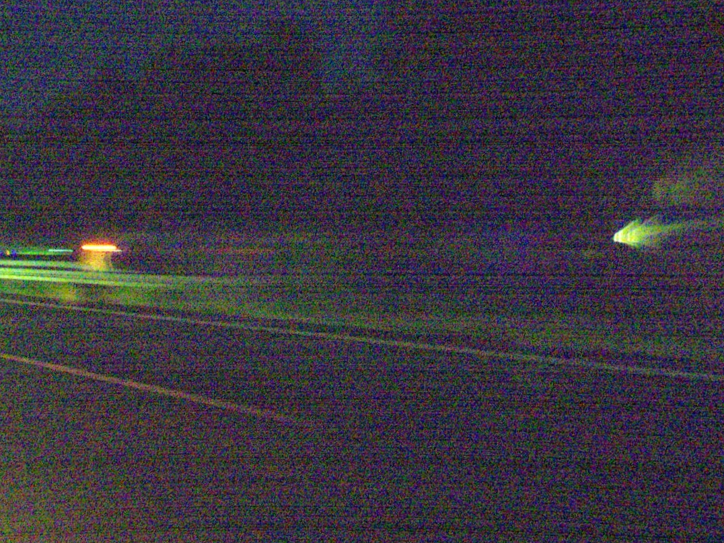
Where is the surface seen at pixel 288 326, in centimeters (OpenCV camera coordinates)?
(-129, 91, 1158)

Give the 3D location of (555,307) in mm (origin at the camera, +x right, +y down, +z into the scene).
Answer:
(2699, 485, 9871)

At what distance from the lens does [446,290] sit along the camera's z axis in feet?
36.7

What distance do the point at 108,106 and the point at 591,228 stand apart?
44.9 meters

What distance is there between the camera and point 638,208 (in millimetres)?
31715

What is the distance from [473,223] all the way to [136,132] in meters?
35.0

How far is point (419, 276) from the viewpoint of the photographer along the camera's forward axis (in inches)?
456

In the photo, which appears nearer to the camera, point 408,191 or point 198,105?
point 408,191

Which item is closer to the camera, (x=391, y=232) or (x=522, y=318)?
(x=522, y=318)

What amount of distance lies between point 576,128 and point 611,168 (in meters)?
3.46

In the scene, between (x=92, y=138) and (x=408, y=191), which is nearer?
(x=408, y=191)

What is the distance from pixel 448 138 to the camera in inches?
1576

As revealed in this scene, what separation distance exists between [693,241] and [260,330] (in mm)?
24150

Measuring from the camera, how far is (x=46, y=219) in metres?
64.6

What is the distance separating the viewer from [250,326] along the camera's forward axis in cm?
1132

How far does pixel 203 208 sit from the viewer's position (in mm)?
48122

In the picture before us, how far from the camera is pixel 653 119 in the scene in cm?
3128

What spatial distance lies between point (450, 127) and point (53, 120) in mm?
39717

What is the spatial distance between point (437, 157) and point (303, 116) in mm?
10423

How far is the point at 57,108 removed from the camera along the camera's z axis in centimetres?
6038

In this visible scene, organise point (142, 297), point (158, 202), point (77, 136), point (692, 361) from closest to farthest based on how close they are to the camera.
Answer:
point (692, 361), point (142, 297), point (158, 202), point (77, 136)

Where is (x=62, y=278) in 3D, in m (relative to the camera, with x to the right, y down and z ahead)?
(-7.91, 0.18, 17.06)

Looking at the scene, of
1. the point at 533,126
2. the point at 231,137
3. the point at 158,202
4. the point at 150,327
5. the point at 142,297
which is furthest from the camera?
the point at 158,202
